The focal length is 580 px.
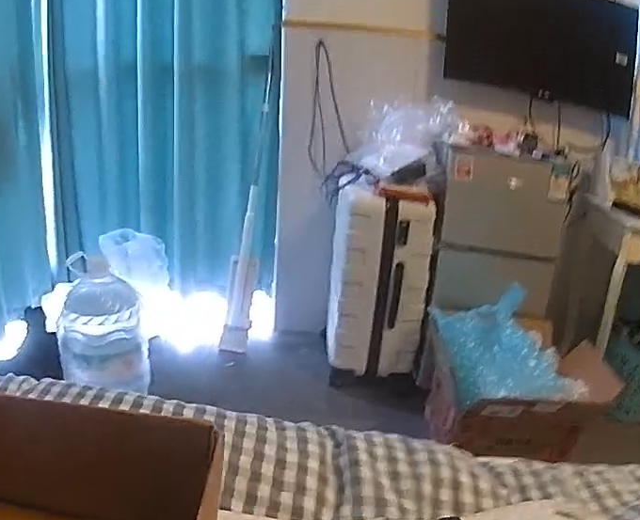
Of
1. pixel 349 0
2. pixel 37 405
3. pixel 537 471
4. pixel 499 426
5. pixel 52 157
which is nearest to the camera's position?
pixel 37 405

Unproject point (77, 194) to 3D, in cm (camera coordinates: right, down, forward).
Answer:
(-92.9, -27.9, 212.2)

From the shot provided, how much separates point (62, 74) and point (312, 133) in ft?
3.122

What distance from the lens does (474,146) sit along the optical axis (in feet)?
5.514

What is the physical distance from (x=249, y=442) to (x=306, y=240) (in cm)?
168.5

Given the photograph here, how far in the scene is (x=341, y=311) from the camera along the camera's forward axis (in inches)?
70.34

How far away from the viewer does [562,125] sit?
1.926 meters

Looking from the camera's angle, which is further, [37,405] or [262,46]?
[262,46]

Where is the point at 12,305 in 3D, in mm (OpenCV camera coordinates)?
(-1093, 139, 1870)

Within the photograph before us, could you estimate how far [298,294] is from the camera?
2.186 metres

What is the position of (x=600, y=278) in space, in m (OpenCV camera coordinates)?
(0.950, 0.027, 1.793)

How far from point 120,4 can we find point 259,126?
701 mm

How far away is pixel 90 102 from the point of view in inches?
79.83

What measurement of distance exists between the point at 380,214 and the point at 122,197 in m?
1.051

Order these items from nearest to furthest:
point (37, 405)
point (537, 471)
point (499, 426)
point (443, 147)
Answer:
point (37, 405) → point (537, 471) → point (499, 426) → point (443, 147)

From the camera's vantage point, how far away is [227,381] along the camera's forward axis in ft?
6.065

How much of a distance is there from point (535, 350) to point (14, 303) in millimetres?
1709

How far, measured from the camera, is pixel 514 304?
142.5 centimetres

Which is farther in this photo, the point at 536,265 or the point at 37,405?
the point at 536,265

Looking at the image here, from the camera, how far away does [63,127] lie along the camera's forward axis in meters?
2.024

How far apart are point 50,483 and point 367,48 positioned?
1846 mm

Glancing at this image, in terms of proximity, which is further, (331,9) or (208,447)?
(331,9)

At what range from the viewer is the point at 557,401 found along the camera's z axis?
1.313 metres
